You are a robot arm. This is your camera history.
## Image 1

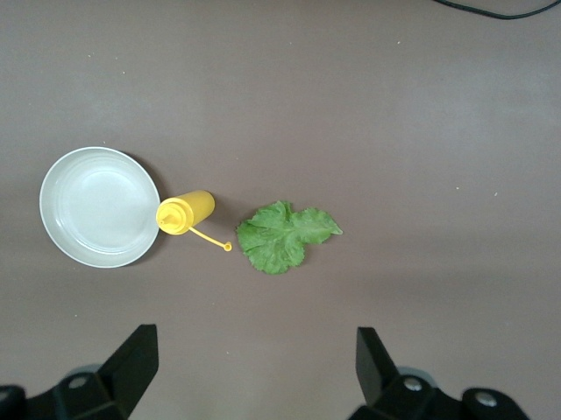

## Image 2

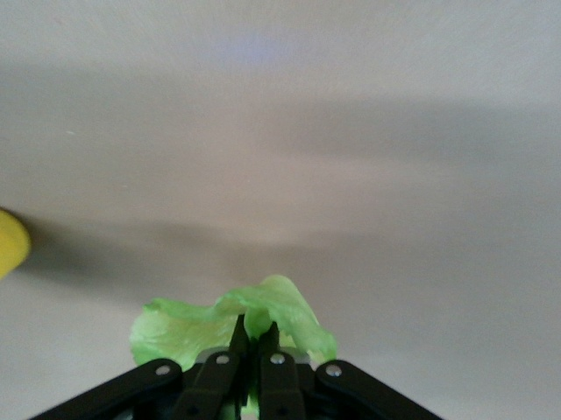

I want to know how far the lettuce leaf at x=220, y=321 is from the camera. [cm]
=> 15.8 cm
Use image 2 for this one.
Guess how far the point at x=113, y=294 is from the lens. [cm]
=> 23.8 cm
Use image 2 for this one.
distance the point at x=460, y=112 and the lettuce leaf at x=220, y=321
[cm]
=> 17.1 cm
